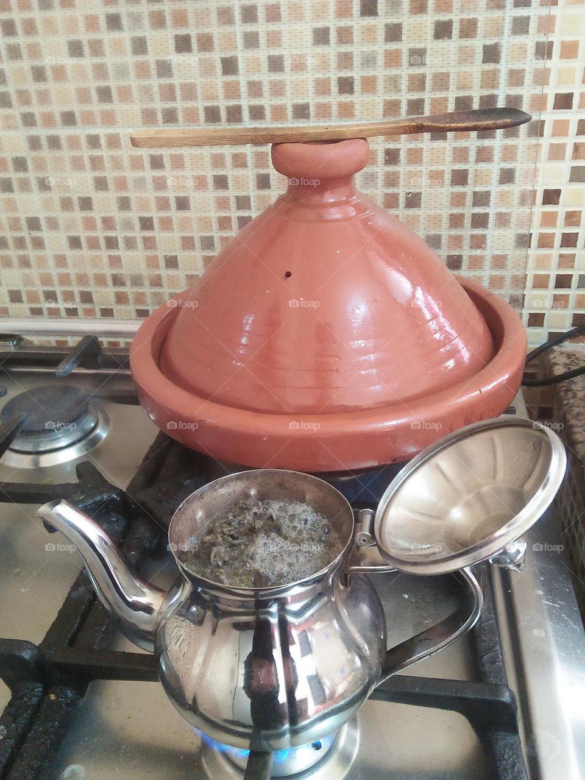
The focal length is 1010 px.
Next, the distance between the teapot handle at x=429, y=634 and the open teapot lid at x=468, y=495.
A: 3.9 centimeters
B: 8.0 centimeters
B

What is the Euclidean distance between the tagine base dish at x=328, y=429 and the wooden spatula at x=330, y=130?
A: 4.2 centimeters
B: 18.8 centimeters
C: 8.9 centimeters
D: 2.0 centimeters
B

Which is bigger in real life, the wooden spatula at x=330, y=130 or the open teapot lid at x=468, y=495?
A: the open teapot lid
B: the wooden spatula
B

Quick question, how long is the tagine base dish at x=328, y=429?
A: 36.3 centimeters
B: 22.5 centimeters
B

